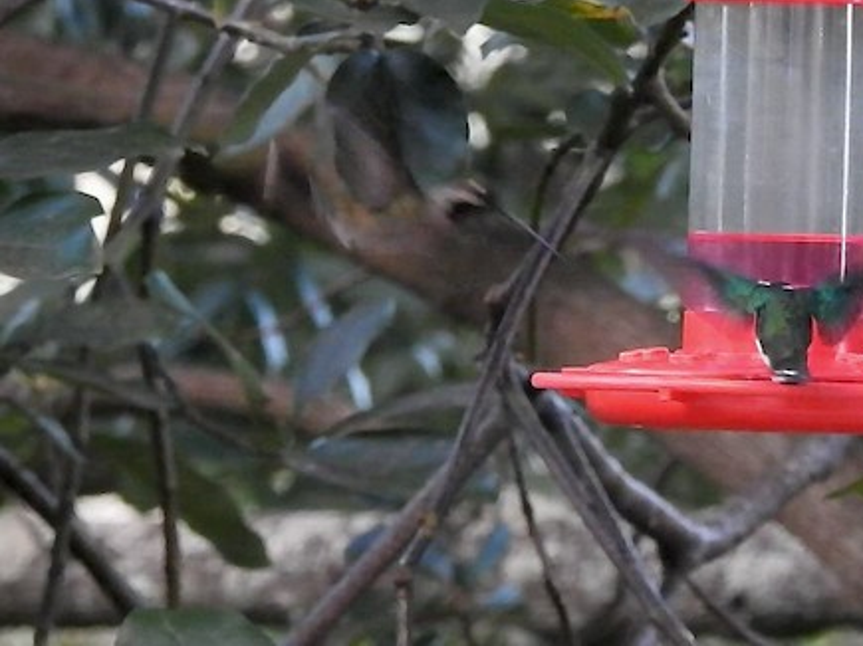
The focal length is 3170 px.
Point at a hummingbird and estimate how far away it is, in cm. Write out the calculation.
Pixel: (790, 314)
Endpoints: (719, 302), (854, 322)
Span in pixels = √((854 - 719)² + (322 - 302)²) = 136 px
Real span ≈ 5.6 cm
Depth = focal length · real span / span in pixels = 3170 · 5.6 / 136 = 130.5 cm
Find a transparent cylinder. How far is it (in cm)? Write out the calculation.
Pixel: (780, 145)
Endpoints: (721, 347), (788, 6)
Span in pixels = √((788 - 721)² + (347 - 6)²) = 348 px
Real span ≈ 16.7 cm
Depth = focal length · real span / span in pixels = 3170 · 16.7 / 348 = 152.1 cm
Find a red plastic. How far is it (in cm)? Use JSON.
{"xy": [748, 383], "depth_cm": 116.6}
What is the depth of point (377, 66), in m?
1.386
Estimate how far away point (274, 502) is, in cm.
217.6
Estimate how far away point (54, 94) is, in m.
1.936
